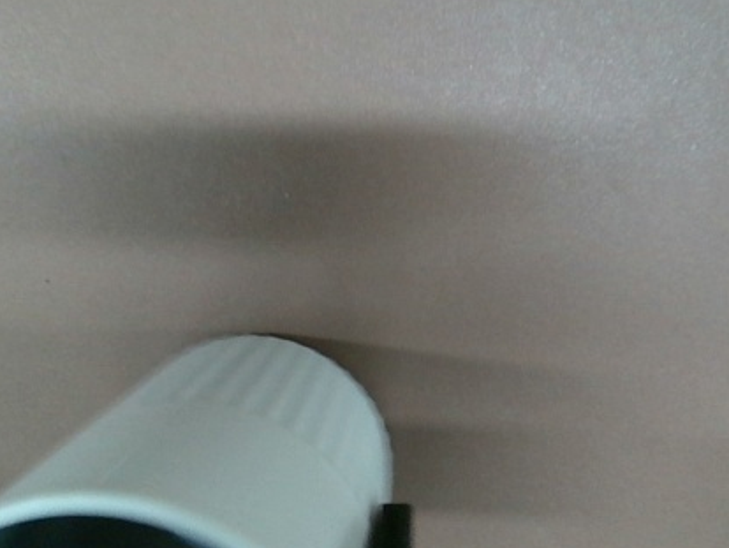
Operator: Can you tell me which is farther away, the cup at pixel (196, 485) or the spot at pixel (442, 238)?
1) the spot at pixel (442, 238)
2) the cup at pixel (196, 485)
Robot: 1)
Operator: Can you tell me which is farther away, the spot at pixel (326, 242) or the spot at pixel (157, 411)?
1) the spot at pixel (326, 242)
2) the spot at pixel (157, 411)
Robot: 1)
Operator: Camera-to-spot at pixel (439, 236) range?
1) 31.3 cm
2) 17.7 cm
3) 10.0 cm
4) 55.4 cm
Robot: 2)
